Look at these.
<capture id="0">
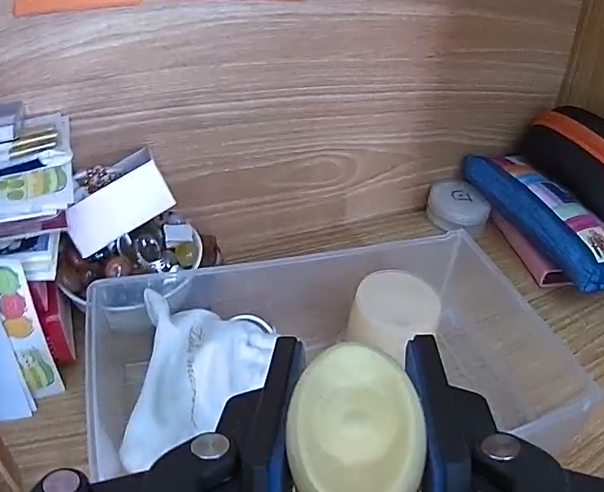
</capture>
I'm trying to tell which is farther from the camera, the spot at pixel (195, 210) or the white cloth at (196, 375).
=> spot at pixel (195, 210)
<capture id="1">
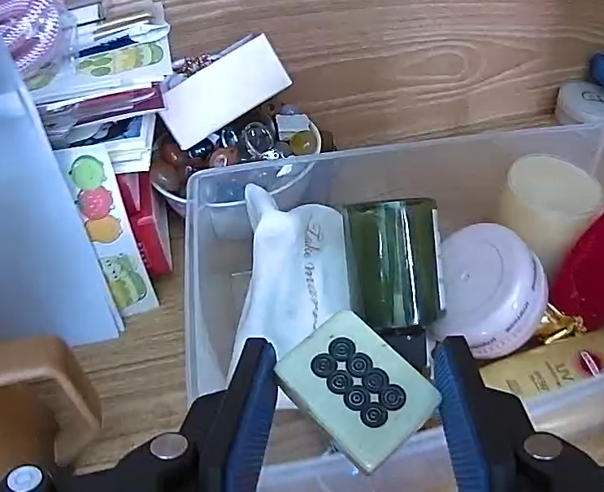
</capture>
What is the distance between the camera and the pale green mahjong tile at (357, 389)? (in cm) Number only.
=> 10.9
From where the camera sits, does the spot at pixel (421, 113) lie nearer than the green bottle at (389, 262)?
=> No
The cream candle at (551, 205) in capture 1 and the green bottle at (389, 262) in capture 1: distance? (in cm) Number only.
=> 9.2
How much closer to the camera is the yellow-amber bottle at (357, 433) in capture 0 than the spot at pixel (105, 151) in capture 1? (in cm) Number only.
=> 13.3
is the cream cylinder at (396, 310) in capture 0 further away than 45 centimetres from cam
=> No
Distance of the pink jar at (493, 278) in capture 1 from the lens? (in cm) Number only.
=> 20.5
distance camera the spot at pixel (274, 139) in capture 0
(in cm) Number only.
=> 40.0
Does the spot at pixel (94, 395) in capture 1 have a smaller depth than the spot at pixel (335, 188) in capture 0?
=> Yes
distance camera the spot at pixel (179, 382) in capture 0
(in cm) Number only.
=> 25.5
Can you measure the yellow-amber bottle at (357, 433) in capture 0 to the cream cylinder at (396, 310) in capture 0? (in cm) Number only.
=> 21.1
